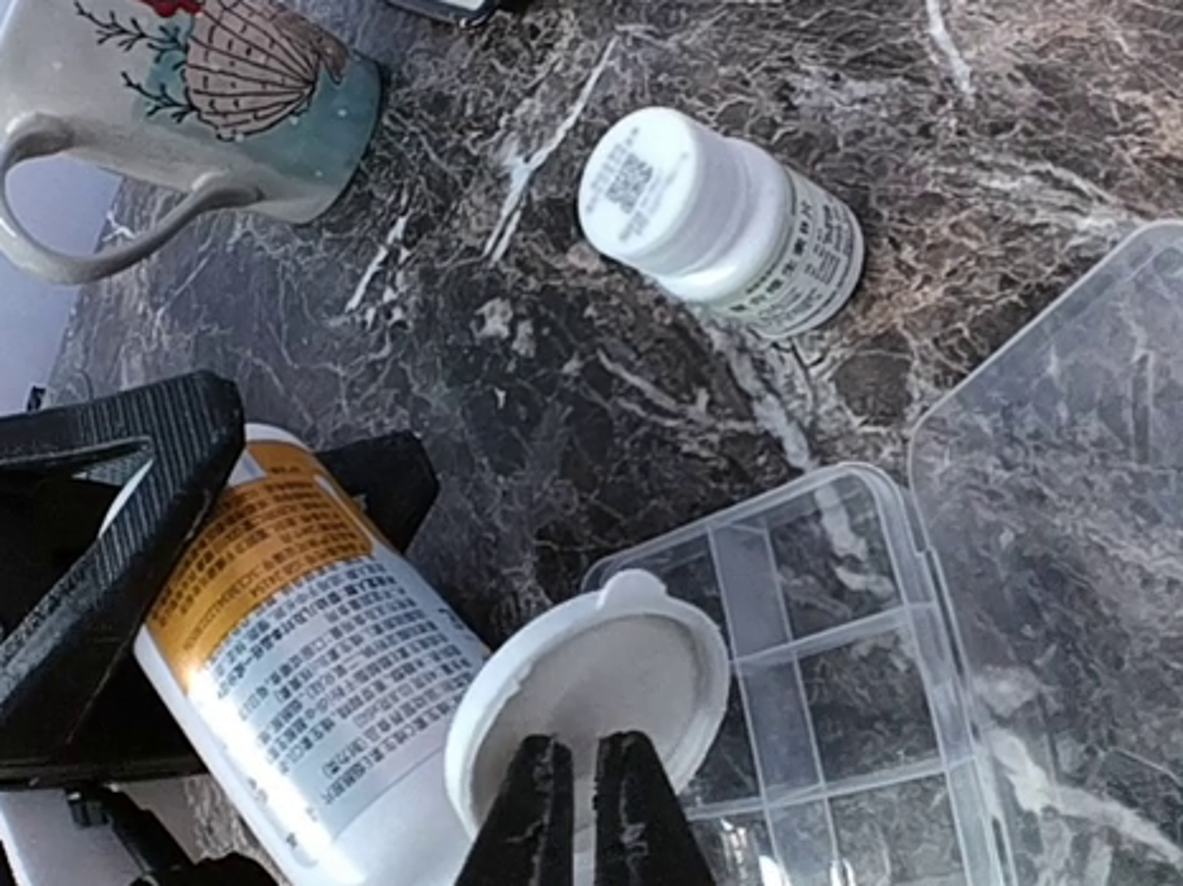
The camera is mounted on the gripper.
Of the small white-capped bottle seen at (686, 204) and the shell-patterned mug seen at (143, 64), the narrower object in reality is the small white-capped bottle.
Left/right direction to push the shell-patterned mug to the small white-capped bottle seen at (686, 204): right.
Carrying the small white-capped bottle seen at (686, 204) to the white labelled pill bottle seen at (308, 661) means a horizontal move to the left in the frame.
Pushing the shell-patterned mug to the small white-capped bottle seen at (686, 204) moves it, in depth from the camera, closer
Pushing the shell-patterned mug to the white labelled pill bottle seen at (308, 661) moves it, in depth from the camera, closer
The way the shell-patterned mug must go, vertically in the frame, to land at the white labelled pill bottle seen at (308, 661) is down.
